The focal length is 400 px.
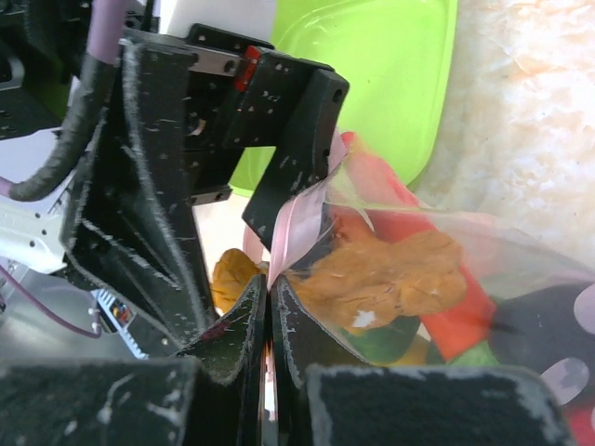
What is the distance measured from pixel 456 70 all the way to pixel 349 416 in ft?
1.80

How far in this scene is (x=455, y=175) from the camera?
0.46m

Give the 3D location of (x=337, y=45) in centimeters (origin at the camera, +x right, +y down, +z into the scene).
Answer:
(5.9, -26.0, 59.2)

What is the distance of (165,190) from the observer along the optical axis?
0.14 metres

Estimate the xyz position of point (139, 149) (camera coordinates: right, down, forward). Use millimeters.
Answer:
(-51, -24, 129)

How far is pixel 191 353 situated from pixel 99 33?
0.10m

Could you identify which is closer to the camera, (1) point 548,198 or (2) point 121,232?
(2) point 121,232

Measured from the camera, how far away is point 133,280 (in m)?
0.17

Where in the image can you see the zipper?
(288, 228)

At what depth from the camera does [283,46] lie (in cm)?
62.3

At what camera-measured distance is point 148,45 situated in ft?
0.39

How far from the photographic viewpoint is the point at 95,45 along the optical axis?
0.383 feet

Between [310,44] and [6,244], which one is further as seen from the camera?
[310,44]

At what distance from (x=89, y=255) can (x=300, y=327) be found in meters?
0.11

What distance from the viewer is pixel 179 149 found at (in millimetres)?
140

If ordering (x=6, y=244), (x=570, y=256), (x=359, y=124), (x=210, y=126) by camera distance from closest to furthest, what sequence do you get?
(x=210, y=126), (x=570, y=256), (x=6, y=244), (x=359, y=124)

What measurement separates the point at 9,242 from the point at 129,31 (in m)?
0.42

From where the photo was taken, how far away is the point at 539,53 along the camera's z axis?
46.4cm
